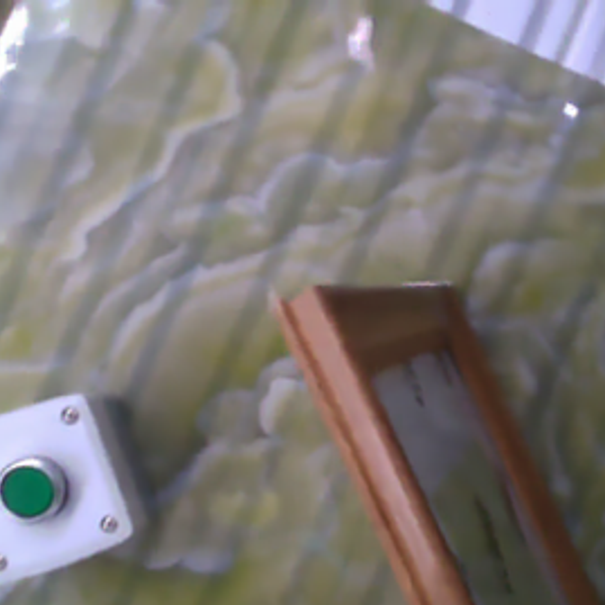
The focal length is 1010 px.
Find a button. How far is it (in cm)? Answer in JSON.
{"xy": [30, 482], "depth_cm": 44.8}
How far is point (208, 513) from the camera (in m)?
0.535
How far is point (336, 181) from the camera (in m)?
0.537
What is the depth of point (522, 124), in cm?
54.0
